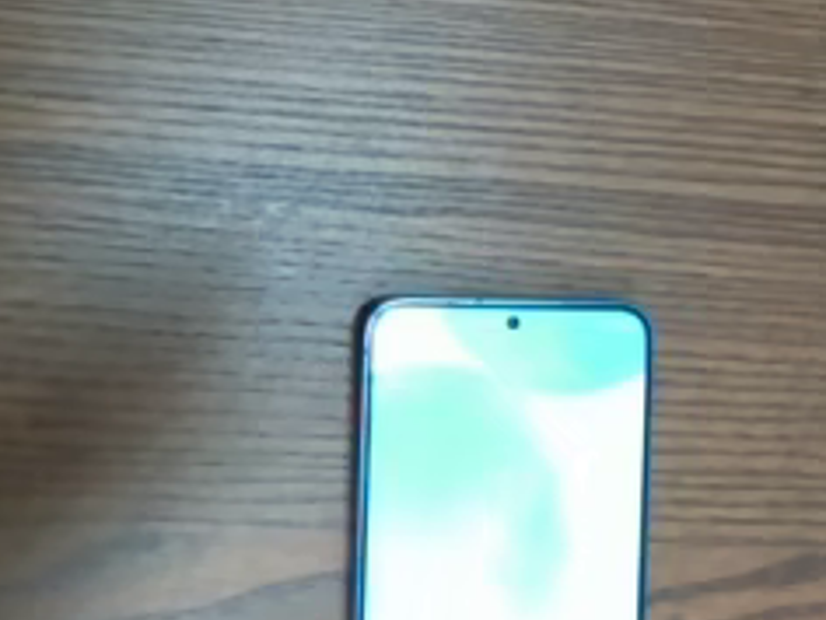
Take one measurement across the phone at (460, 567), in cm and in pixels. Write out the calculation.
True size: about 7.5 cm
Endpoints: (354, 565), (640, 572)
Size in pixels = sqrt((640 - 354)^2 + (572 - 565)^2) = 286 px
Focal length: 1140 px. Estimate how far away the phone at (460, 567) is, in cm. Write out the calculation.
Depth = focal length * true size / size in pixels = 1140 * 7.5 / 286 = 29.9 cm
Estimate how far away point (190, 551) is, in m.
0.276
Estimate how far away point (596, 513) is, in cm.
28.4
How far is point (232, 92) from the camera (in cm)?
27.8
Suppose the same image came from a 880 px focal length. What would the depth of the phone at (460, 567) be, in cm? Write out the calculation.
Depth = focal length * true size / size in pixels = 880 * 7.5 / 286 = 23.1 cm
